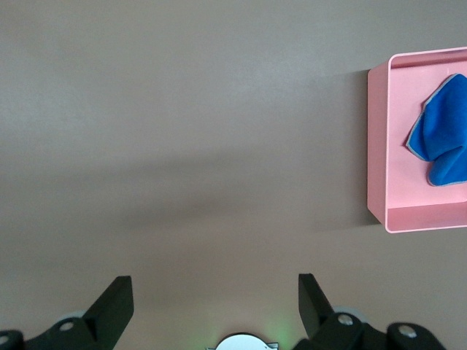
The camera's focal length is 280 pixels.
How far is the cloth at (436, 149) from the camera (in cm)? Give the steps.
Real size: about 19.8 cm
Opposite edges: (436, 90), (436, 185)
Size in pixels = 185 - 90 = 95 px
Distance = focal length * real size / size in pixels = 280 * 19.8 / 95 = 58.4 cm
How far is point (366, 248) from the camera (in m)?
0.655
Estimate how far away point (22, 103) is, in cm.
59.8
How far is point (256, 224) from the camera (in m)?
0.648
